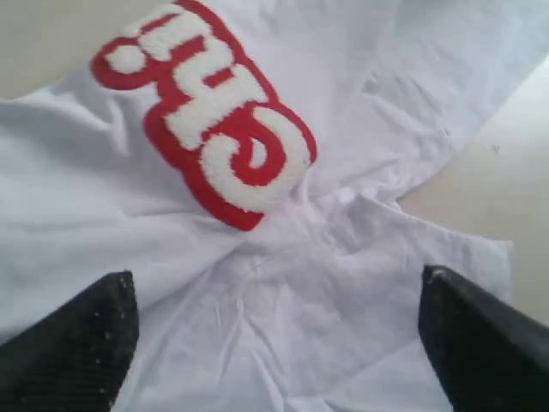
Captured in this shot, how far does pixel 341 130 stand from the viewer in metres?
0.312

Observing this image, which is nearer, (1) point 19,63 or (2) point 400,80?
(1) point 19,63

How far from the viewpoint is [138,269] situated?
0.248 meters

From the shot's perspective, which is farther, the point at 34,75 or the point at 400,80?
the point at 400,80

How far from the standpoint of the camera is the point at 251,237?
10.63 inches

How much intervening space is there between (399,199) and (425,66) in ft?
0.404

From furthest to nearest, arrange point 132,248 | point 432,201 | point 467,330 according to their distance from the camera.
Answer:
point 432,201 > point 132,248 > point 467,330

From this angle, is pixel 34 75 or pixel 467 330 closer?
pixel 467 330

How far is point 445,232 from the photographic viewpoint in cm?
30.3

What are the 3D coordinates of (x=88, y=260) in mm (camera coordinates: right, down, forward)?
(-106, 42, 245)

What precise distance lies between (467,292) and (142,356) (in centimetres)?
19.0

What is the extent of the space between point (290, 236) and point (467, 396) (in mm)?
184

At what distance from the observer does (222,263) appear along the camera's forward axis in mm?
261

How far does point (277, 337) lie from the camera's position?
9.97 inches

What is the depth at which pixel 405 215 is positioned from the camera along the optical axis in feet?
0.981

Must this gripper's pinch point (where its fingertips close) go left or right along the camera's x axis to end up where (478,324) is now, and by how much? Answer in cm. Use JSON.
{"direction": "right", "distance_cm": 4.2}

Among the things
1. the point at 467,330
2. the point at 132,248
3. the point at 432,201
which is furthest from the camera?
the point at 432,201

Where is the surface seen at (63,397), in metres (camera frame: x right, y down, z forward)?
(-0.040, 0.041, 0.082)

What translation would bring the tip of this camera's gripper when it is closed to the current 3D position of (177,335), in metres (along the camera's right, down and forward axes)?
(-0.056, 0.052, 0.122)

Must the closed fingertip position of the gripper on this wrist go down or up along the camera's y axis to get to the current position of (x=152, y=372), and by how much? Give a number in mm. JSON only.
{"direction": "down", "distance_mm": 69}

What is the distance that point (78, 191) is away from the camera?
0.842ft

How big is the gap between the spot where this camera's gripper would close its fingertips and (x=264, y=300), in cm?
14.4

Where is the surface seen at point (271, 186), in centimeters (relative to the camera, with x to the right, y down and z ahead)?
(-0.1, 0.0, 27.7)

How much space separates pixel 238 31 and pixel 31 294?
0.223 metres

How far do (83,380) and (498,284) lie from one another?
0.290 metres

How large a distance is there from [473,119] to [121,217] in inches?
10.87

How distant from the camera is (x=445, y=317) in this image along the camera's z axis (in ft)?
0.341
